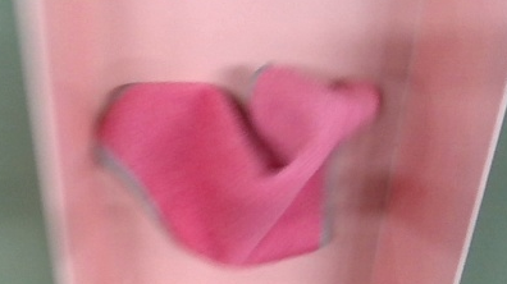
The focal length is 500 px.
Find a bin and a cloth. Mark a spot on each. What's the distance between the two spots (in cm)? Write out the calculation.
Bin: pixel (94, 276), depth ≈ 35.8 cm
Cloth: pixel (234, 179), depth ≈ 35.2 cm
Offset in the image plane ≈ 12.3 cm
Depth offset = 35.8 - 35.2 = 0.6 cm
Straight-line distance = √(offset in the image plane² + depth offset²) = √(12.3² + 0.6²) = 12.3 cm
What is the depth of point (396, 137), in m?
0.365
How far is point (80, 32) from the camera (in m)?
0.310
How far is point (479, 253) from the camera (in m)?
0.409
